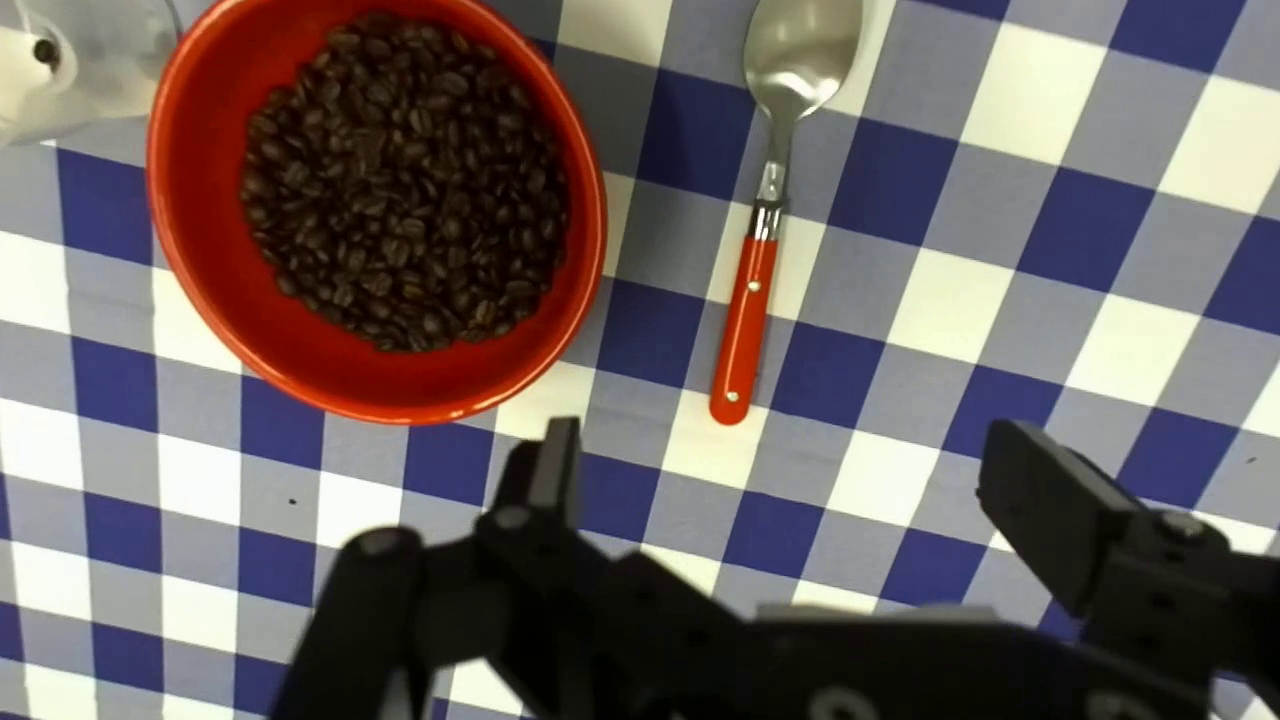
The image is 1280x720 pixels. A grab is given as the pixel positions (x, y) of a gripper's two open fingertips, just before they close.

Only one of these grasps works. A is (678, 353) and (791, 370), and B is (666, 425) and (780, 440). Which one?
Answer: A

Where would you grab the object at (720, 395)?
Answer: [[701, 303], [788, 317]]

